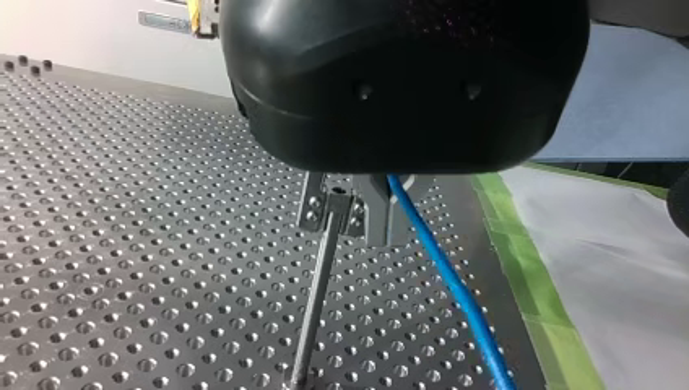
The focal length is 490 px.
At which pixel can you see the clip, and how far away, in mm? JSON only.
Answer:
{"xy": [329, 210], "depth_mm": 211}

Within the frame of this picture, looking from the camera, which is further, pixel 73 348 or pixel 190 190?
pixel 190 190

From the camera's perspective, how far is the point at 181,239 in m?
0.363

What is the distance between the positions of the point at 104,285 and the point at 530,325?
0.289 meters

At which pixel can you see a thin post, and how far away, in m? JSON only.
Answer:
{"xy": [314, 309], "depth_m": 0.241}

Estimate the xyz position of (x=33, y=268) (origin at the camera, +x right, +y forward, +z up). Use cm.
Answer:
(-19.6, 30.6, -3.6)

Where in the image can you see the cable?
(446, 275)

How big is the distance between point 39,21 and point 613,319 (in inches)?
45.65

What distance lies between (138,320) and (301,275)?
11.1cm

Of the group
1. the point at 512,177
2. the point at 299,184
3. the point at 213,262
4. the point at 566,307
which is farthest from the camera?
the point at 512,177

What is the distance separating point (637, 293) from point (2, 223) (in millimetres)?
513

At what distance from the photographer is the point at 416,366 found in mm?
299

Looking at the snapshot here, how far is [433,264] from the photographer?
40.7 centimetres

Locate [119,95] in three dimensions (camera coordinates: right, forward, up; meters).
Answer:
(-0.272, 0.585, 0.136)

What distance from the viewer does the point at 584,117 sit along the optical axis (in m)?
0.775

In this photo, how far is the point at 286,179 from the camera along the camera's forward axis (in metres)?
0.481

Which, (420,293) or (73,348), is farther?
(420,293)

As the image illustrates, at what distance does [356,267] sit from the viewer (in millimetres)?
381

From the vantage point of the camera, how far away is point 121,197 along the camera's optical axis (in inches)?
15.55

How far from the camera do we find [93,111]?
529 millimetres
